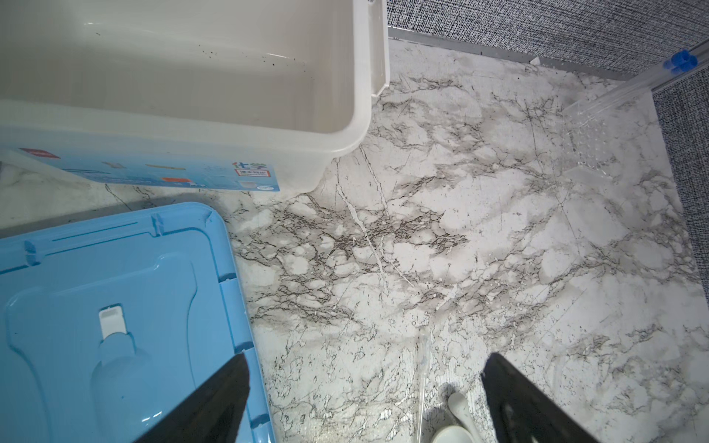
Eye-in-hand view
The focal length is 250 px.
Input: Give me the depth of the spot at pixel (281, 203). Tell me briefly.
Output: Estimated at 31.9 centimetres.
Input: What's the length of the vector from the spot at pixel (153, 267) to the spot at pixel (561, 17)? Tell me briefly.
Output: Roughly 73.3 centimetres in a straight line.
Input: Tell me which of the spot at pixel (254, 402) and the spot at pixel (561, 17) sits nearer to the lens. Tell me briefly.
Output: Closer: the spot at pixel (254, 402)
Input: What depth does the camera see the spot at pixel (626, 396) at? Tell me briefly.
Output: About 41.4 centimetres from the camera.
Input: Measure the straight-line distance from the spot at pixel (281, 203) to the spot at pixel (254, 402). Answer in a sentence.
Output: They're about 21.4 centimetres apart.
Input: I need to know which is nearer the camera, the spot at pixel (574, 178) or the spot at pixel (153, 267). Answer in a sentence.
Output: It looks like the spot at pixel (153, 267) is nearer.
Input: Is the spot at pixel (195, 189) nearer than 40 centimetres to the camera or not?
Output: Yes
